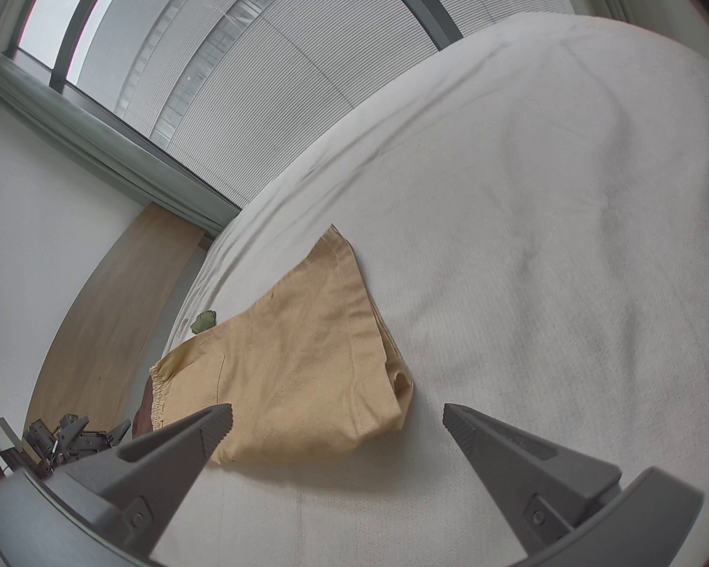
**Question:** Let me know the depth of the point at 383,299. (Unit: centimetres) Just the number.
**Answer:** 19.2

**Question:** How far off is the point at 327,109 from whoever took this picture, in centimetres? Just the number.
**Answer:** 88.3

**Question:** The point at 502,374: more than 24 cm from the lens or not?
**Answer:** No.

